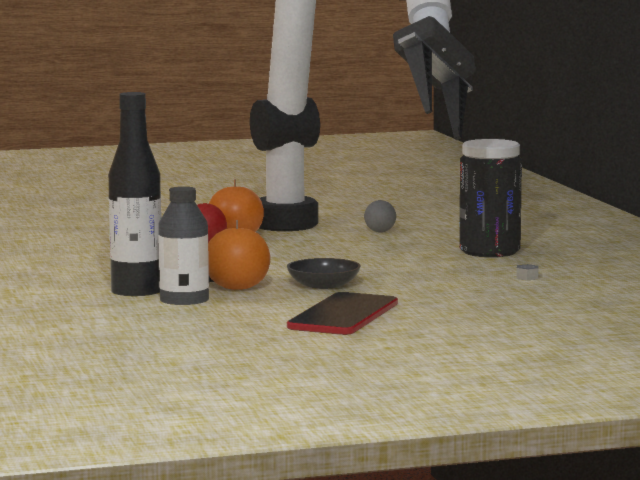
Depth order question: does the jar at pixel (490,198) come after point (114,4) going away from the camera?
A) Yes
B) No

B

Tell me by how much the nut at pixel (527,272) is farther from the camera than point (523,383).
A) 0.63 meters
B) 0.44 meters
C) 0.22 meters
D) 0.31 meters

B

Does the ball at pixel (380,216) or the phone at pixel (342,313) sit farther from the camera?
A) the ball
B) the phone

A

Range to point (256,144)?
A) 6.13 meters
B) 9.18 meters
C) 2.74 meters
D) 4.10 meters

C

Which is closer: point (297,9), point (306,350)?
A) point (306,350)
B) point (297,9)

A

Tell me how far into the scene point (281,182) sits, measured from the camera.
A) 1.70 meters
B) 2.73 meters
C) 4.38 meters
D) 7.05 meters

B

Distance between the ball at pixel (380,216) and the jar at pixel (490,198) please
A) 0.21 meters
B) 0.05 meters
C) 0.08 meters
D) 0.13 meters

A

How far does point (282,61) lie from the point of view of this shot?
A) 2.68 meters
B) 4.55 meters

A

